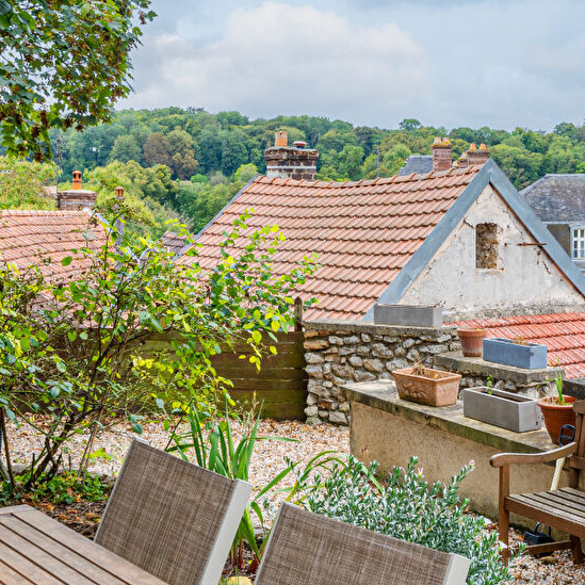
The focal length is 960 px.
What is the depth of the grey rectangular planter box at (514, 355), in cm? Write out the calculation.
Opposite edges: (482, 348), (547, 358)
Physical size ≈ 38.7 cm
Size in the image = √((547 − 482)² + (358 − 348)²) = 66 px
Depth = focal length × physical size ÷ size in the image = 960 × 38.7 ÷ 66 = 562.9 cm
